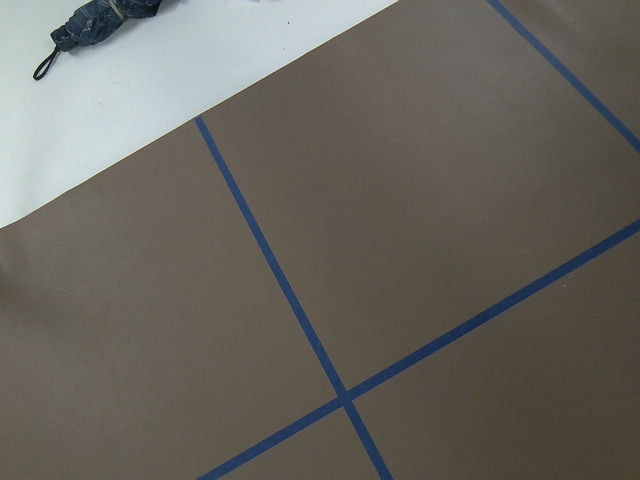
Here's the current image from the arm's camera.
What distance is the point at (x=247, y=189) from the camera at? In cm, please.

The distance from the camera to the point at (x=247, y=189) is 56.2 centimetres.

Along the viewing direction, how far away is the point at (x=315, y=310)? In cm, please.

The picture puts the point at (x=315, y=310) at a depth of 49.7 centimetres.

Estimate the real-world distance between the point at (x=615, y=172) and the folded umbrella seen at (x=94, y=26). In cm, please.

The vector from the point at (x=615, y=172) to the folded umbrella seen at (x=94, y=26) has a length of 83.0 centimetres.

How far into the scene is the folded umbrella seen at (x=94, y=26), counting from the camera? In cm, please.

From the lens, the folded umbrella seen at (x=94, y=26) is about 80.7 centimetres away.

The point at (x=341, y=321) is it farther from camera than the point at (x=186, y=201)? (yes/no)

No

What's the distance to the point at (x=132, y=430) from the camera position? In cm, please.

The camera sees the point at (x=132, y=430) at a depth of 49.1 centimetres.

Report the depth value at the point at (x=99, y=273). In cm, please.

Judging by eye, the point at (x=99, y=273) is 56.1 centimetres from the camera.

